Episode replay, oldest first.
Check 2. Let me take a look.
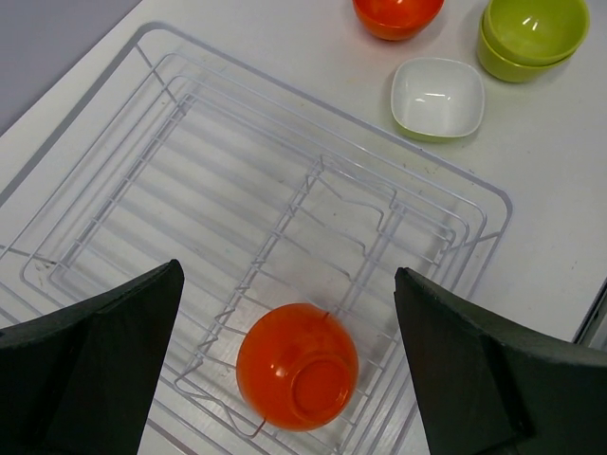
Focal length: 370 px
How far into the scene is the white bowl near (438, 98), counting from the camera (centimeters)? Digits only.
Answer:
45.6
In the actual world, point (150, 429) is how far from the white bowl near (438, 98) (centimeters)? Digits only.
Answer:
49.8
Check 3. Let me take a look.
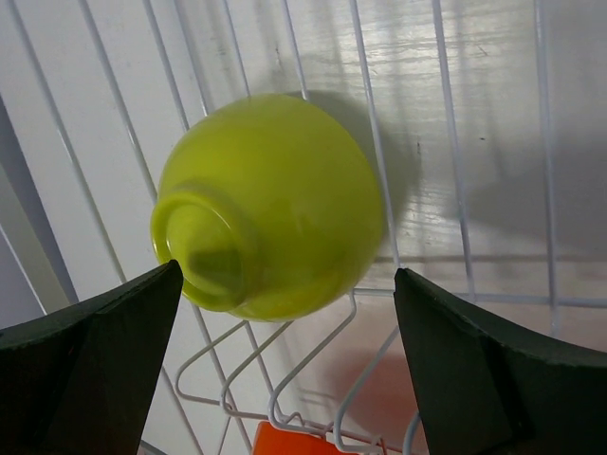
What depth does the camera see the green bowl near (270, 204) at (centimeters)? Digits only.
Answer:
13.4
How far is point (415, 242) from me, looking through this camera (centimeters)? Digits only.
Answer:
18.8
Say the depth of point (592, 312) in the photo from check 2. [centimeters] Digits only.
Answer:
39.0
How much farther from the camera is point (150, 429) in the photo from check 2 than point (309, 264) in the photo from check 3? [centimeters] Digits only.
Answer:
23.9
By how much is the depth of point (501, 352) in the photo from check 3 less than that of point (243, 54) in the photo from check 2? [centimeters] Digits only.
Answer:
42.9
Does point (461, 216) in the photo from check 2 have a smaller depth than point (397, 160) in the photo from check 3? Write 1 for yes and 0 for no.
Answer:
0
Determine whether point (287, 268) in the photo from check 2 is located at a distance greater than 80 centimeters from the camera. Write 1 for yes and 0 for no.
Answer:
0
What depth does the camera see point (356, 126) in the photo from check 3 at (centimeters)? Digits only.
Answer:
18.0
